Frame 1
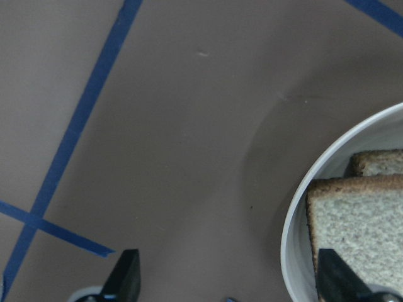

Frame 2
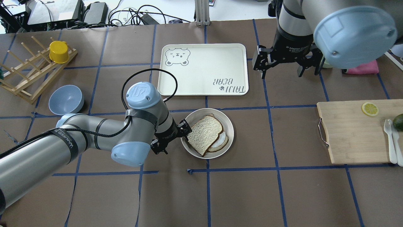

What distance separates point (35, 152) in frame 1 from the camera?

around 195 millimeters

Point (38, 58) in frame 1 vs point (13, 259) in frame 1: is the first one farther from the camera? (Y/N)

N

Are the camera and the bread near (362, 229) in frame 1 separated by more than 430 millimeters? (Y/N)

N

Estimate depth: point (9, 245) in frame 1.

around 213 millimeters

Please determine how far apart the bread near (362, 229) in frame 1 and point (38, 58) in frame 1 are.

around 224 millimeters

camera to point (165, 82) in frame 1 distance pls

around 180 millimeters

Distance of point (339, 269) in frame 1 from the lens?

around 123 millimeters

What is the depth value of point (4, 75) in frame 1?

around 180 millimeters

